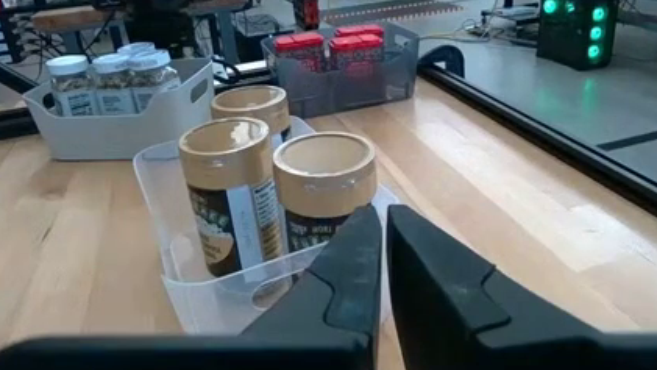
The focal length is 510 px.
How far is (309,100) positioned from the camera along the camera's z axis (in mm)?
653

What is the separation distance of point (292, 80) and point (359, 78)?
89 millimetres

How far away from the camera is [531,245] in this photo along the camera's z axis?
0.38m

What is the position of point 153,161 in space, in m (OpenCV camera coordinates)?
(-0.141, -0.019, 0.410)

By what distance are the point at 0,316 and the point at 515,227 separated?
38.8 centimetres

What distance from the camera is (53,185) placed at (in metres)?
0.54

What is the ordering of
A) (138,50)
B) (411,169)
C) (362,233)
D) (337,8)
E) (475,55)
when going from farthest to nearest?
(337,8)
(475,55)
(138,50)
(411,169)
(362,233)

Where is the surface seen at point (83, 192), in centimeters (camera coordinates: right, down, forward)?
(-25.1, 0.7, 52.2)

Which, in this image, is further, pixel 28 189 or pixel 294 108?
pixel 294 108

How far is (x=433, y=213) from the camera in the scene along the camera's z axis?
0.43 metres

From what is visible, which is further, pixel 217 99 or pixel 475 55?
pixel 475 55

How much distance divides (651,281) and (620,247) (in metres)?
0.04

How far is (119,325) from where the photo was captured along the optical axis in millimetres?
346

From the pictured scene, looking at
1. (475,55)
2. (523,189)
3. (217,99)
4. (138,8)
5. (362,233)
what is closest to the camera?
(362,233)

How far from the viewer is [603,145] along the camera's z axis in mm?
2441

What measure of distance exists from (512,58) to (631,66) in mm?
806

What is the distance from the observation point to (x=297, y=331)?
6.0cm

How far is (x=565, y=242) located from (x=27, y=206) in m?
0.49

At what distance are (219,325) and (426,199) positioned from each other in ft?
0.79

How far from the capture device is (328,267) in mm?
77

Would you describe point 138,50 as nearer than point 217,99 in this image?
No

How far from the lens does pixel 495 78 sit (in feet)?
11.41

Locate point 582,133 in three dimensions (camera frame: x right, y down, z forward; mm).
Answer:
(1311, -267, 2588)
